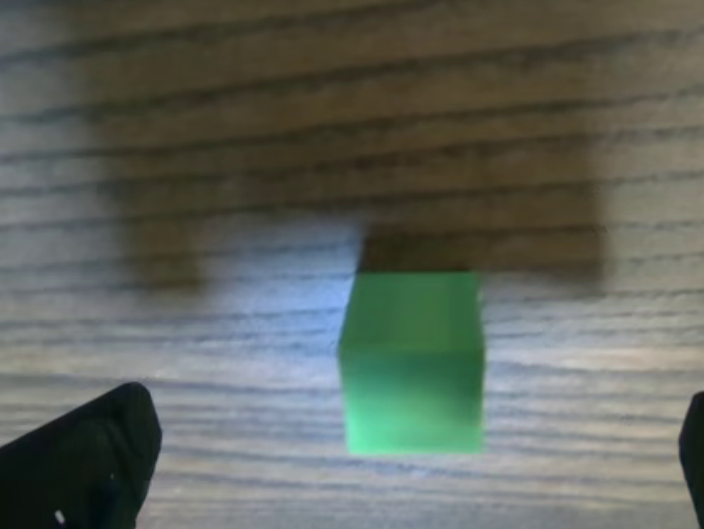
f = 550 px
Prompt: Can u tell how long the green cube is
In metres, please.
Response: 0.037 m

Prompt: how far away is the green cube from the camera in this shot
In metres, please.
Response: 0.097 m

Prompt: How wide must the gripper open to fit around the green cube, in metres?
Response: 0.026 m

